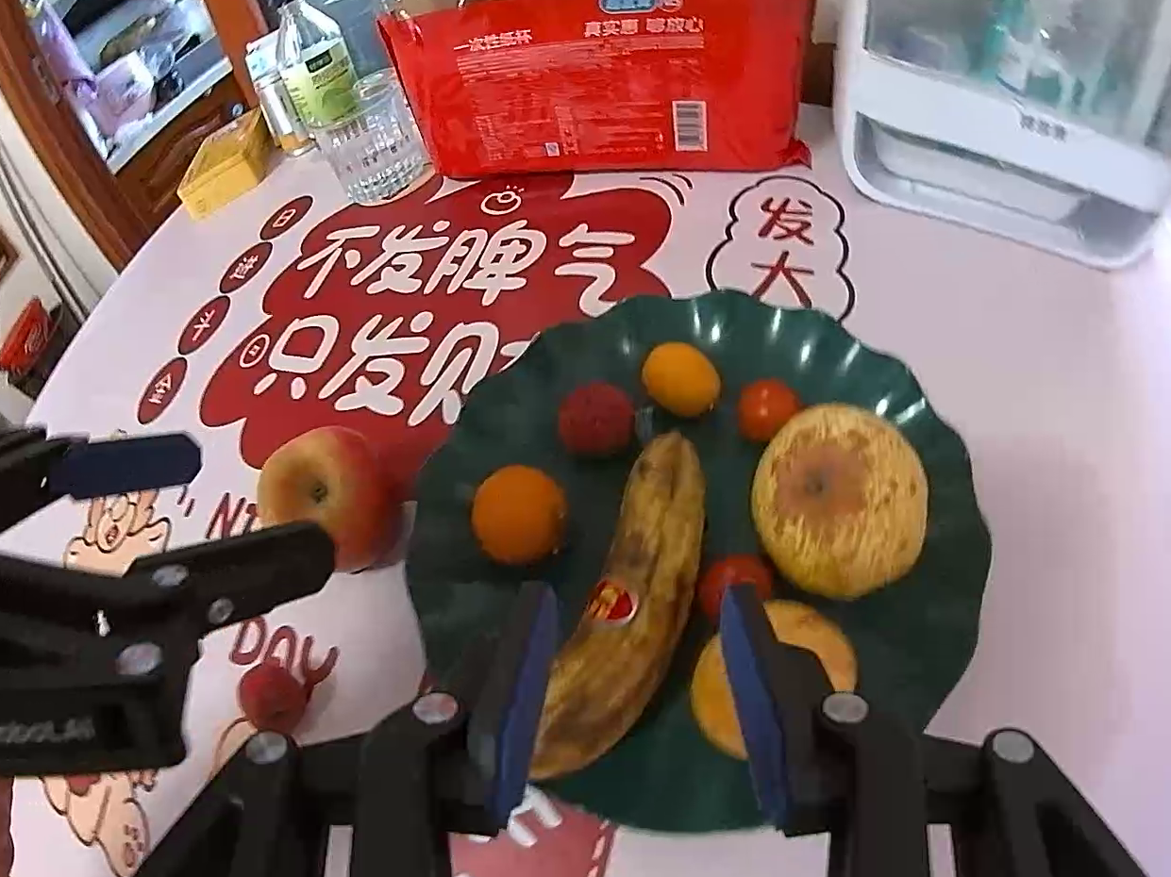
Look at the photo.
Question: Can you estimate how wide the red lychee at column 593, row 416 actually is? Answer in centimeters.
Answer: About 3.4 cm.

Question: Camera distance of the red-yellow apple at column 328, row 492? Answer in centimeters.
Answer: About 22.0 cm.

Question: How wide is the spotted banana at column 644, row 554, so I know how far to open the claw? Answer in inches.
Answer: About 1.4 in.

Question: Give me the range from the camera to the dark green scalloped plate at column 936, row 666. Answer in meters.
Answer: About 0.181 m.

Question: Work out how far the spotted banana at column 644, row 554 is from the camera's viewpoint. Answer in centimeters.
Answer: About 20.2 cm.

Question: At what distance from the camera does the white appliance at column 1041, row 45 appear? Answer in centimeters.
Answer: About 21.1 cm.

